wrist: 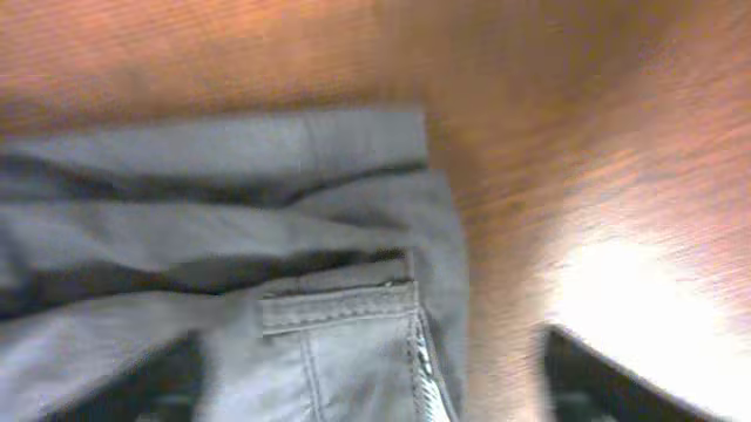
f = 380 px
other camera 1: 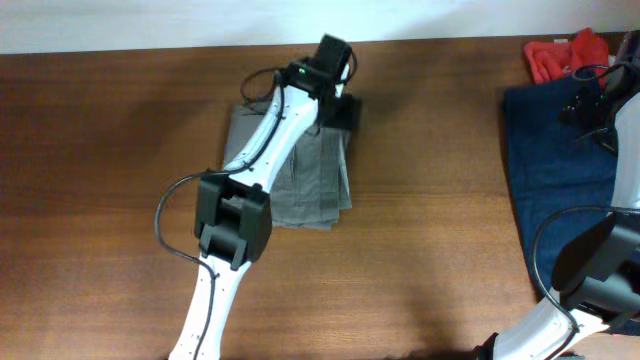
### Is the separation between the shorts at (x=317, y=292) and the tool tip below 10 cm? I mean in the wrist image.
Yes

